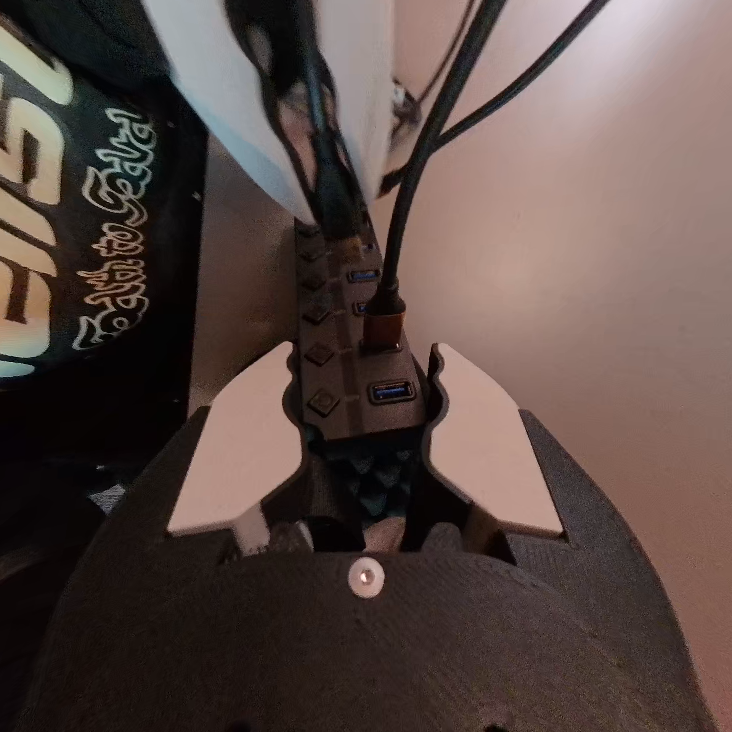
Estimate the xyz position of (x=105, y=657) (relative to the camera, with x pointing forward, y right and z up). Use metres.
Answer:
(0.044, -0.038, -0.042)

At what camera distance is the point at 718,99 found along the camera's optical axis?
0.239 m

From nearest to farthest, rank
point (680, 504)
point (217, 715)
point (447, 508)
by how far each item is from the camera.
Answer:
point (217, 715) < point (447, 508) < point (680, 504)

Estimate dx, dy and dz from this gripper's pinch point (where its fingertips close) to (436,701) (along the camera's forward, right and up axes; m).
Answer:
(-0.106, 0.009, -0.050)

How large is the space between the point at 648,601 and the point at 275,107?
0.155m

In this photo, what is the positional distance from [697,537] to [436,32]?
1.324 feet

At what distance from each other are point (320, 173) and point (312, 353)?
64 millimetres

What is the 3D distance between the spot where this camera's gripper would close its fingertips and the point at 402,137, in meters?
0.189

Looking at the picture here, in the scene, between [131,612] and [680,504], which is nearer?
[131,612]

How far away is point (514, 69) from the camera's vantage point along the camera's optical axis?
0.245 meters

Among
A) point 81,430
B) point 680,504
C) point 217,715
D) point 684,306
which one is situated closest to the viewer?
point 217,715

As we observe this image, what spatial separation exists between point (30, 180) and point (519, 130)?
338 millimetres

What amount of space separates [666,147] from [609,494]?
25.8cm

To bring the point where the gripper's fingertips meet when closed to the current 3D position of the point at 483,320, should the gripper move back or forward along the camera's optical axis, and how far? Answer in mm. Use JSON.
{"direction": "forward", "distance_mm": 60}

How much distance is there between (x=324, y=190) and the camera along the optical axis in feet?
0.354

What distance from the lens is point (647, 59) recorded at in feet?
0.810

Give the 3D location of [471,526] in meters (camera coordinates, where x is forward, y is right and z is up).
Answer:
(0.065, 0.023, -0.034)

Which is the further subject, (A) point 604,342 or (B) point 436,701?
(A) point 604,342

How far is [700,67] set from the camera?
0.245m

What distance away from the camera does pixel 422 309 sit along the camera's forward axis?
0.206 metres

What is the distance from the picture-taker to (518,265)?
21.2 cm

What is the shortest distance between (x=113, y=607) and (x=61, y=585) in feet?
0.624

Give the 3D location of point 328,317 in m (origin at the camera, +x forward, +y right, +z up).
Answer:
(0.135, -0.017, 0.021)

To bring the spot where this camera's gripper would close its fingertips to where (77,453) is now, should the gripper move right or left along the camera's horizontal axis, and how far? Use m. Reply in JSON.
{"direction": "left", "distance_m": 0.242}

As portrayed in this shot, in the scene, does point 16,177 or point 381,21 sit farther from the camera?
point 16,177

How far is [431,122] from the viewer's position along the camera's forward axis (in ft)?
0.261

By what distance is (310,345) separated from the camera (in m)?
0.128
